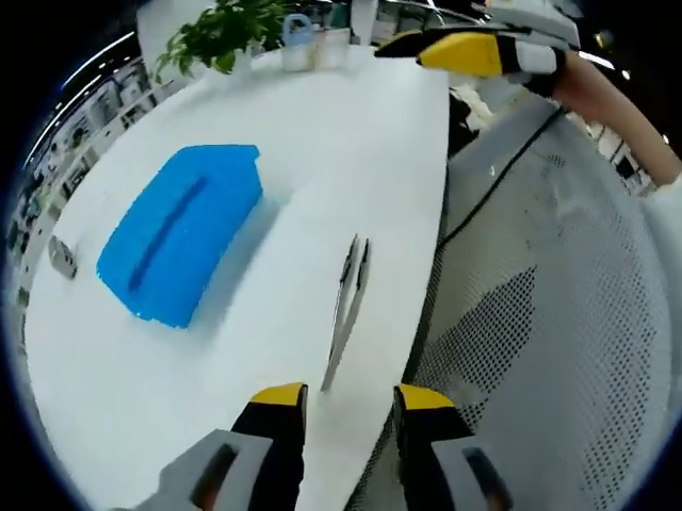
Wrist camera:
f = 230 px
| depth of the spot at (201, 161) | 17.9 centimeters |
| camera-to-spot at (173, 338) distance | 13.6 centimeters |
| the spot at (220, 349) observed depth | 13.8 centimeters |
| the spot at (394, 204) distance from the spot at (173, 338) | 23.4 centimeters |
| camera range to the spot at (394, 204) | 20.6 centimeters |
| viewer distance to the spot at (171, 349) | 13.2 centimeters |
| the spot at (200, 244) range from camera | 14.6 centimeters |
